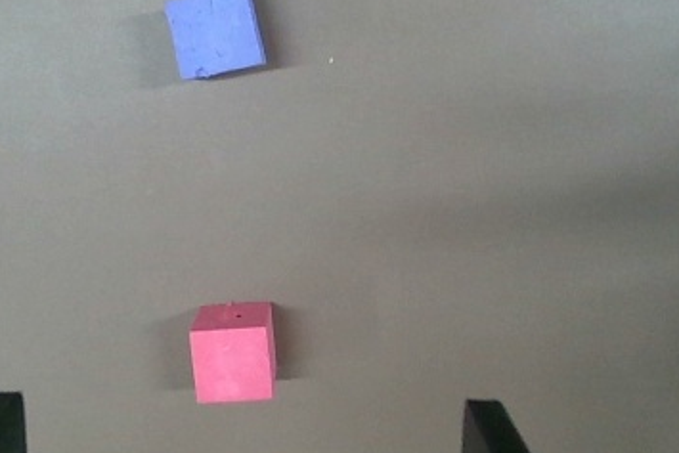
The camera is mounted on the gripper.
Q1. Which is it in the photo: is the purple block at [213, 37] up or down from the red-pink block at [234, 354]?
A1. up

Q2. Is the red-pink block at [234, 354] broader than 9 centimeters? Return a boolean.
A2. false

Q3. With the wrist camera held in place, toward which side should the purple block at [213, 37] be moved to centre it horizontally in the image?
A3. right

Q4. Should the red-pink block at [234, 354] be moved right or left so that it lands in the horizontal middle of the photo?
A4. right

